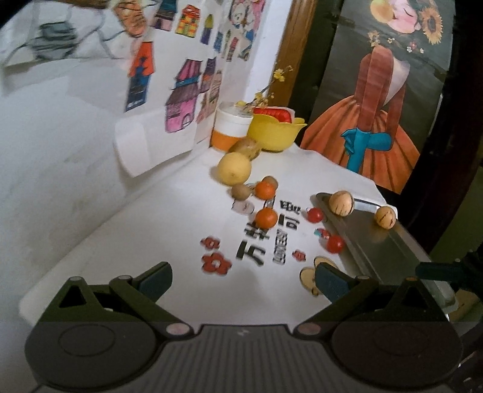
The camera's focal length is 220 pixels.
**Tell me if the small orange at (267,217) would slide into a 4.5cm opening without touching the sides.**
yes

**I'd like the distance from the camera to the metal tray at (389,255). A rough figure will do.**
31cm

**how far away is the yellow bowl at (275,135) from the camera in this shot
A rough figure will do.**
54cm

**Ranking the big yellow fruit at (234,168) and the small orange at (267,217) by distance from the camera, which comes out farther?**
the big yellow fruit

